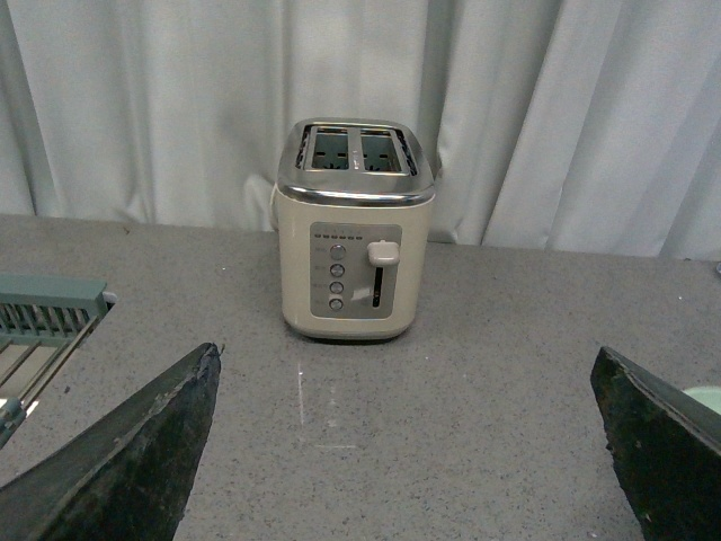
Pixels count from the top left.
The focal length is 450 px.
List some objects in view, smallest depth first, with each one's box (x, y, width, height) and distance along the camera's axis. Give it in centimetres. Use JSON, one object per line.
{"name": "cream toaster", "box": [273, 118, 162, 222], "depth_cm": 39.6}
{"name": "green dish rack", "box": [0, 274, 109, 175], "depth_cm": 56.6}
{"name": "white curtain", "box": [0, 0, 721, 259], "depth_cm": 58.9}

